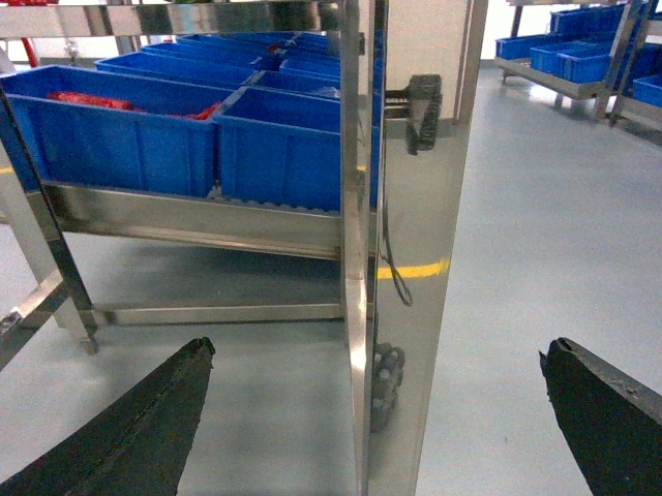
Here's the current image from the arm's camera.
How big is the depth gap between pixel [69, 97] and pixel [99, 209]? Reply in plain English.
by 16.4 centimetres
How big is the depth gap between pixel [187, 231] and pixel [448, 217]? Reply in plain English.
by 67.3 centimetres
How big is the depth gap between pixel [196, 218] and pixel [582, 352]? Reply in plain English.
by 76.9 centimetres
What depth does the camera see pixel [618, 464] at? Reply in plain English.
Pixel [618, 464] sits about 7.6 centimetres away.
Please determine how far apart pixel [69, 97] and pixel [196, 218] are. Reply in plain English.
Looks like 49.6 centimetres.
